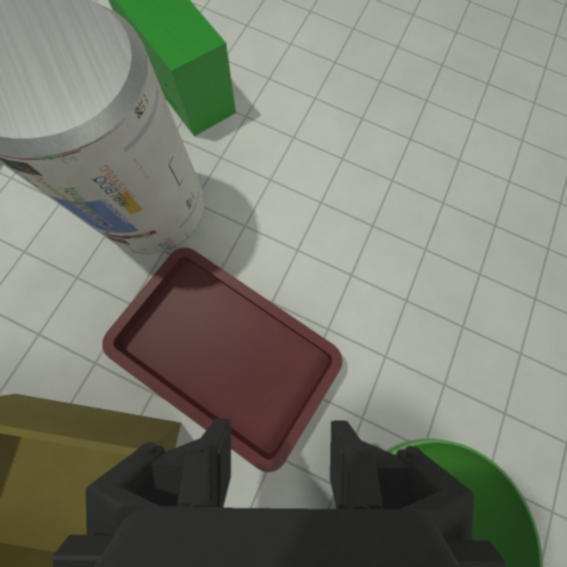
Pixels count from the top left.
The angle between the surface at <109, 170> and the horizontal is 90 degrees.
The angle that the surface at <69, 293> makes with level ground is 0 degrees.
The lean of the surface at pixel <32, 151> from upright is 43 degrees.
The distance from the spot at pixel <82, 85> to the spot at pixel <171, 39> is 10.9 cm.
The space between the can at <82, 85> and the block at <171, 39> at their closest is 2.8 cm.
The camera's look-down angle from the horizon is 76 degrees.
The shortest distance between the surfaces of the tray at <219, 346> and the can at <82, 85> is 0.8 cm.
